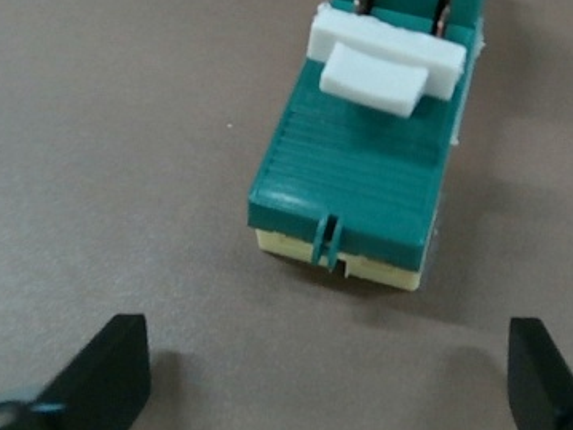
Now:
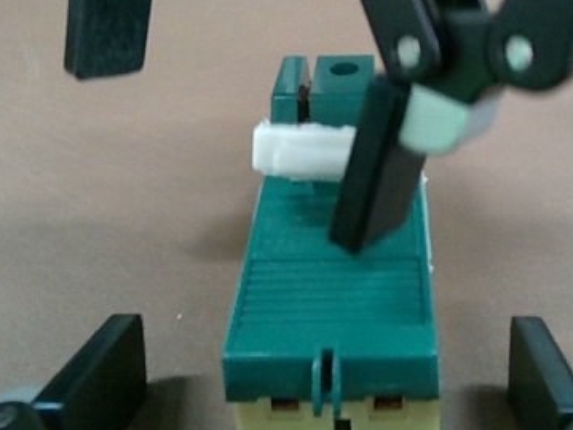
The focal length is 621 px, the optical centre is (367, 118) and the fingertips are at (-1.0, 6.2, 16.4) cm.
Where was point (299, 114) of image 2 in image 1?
out of view
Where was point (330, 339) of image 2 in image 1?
[338, 205]
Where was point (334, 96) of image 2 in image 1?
out of view
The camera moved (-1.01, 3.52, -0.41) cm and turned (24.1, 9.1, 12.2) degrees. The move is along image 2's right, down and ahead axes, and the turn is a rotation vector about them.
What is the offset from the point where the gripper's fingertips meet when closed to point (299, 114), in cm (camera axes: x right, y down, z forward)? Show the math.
In image 1: out of view, so can't triangulate
Depth ≈ 17.4 cm
Right of the camera = (x - centre x) · depth / focal length = (299 - 367) · 17.4 / 621 = -1.9 cm
Down from the camera = (y - centre y) · depth / focal length = (114 - 118) · 17.4 / 621 = -0.1 cm
From the fingertips = (right, down, depth) - fingertips = (-1.9, -0.1, 17.4) - (-1.0, 6.2, 16.4) = (-0.9, -6.3, 1.0) cm
Between the fingers? no
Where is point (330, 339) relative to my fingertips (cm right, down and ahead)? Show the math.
In image 1: (338, 205)
Lens distortion: small
With the camera's turn undone = (338, 205) rotated by (-24.1, -9.1, -12.2) degrees = (278, 528)
Parallax in y = 528 - 339 = 189 px
Pixels from centre = 528 - 118 = 410 px
Depth = (focal length · move down - pixels from centre · move ahead) / parallax = (621 · 3.52 - 410 · (-0.41)) / 189 = (2185.92 - (-168.1)) / 189 = 2354.02 / 189 = 12.5 cm
Right of the camera = (x - centre x) · depth / focal length = (330 - 367) · 12.5 / 621 = -0.7 cm
Down from the camera = (y - centre y) · depth / focal length = (339 - 118) · 12.5 / 621 = 4.4 cm
From the fingertips = (right, down, depth) - fingertips = (-0.7, 4.4, 12.5) - (-1.0, 6.2, 16.4) = (0.3, -1.8, -3.9) cm
Between the fingers? no
